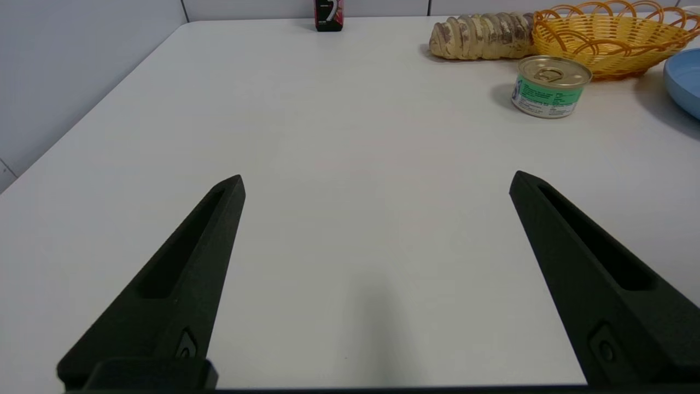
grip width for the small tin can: 2.3 inches
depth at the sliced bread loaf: 16.8 inches
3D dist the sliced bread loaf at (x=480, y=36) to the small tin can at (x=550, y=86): 5.7 inches
